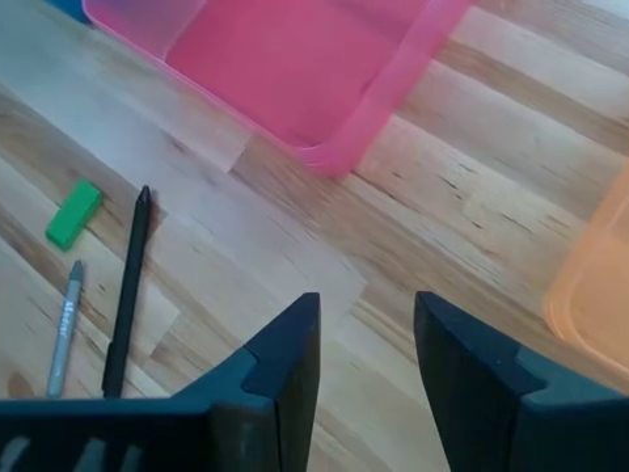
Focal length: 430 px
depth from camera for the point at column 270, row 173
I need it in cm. 27.9
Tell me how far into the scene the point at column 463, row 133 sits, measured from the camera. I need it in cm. 25.5
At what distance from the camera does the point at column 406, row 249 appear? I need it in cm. 24.9
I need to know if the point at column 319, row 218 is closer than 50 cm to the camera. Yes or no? yes
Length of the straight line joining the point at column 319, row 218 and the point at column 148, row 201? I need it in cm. 11.8
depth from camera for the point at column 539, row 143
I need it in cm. 24.3
